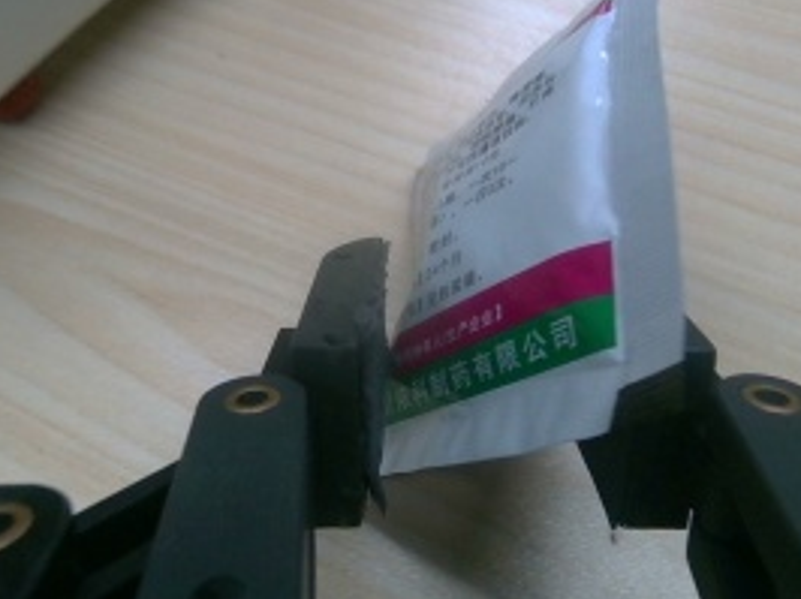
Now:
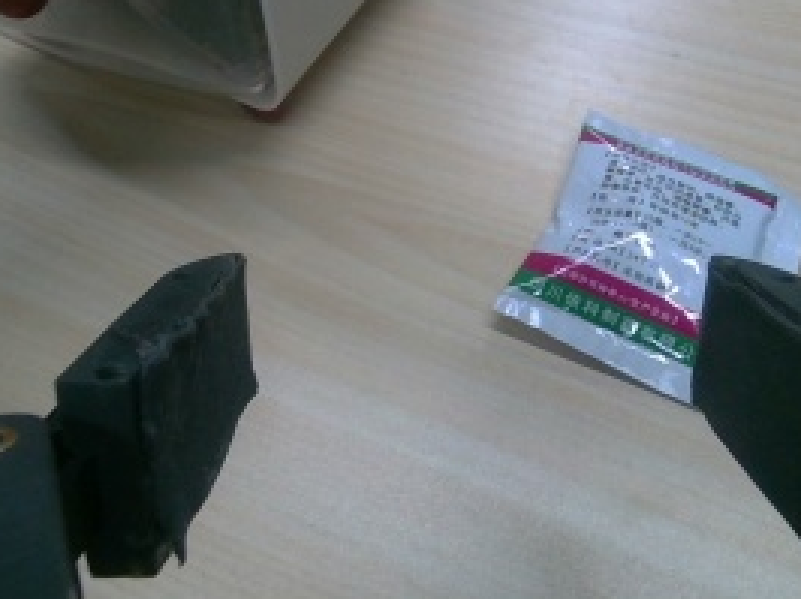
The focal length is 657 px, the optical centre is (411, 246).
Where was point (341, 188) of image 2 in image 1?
[91, 231]
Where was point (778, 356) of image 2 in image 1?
on the gripper
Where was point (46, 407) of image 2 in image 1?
out of view
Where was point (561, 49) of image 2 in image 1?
[446, 31]
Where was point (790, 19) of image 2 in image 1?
[749, 4]
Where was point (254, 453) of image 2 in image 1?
out of view
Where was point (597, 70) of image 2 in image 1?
[491, 63]
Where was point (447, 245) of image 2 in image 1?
[230, 330]
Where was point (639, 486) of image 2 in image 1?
out of view
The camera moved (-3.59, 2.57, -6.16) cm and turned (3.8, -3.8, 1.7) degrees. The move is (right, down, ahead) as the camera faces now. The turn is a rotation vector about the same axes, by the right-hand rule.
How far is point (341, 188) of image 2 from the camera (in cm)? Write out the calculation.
Match in image 1: (91, 231)
Lens distortion: small
Without the rotation = (91, 231) rotated by (-3.8, 3.8, -1.7) degrees = (143, 283)
Parallax in x = 143 - 341 = -198 px
Pixels from centre = 143 - 411 = -268 px
Depth = (focal length × move right - pixels from centre × move ahead) / parallax = (657 × (-3.59) - (-268) × (-6.16)) / (-198) = (-2358.63 - 1650.88) / (-198) = -4009.51 / (-198) = 20.3 cm
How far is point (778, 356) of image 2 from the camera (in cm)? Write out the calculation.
Match in image 1: it moves with the camera, so can't triangulate
Depth ≈ 8.0 cm
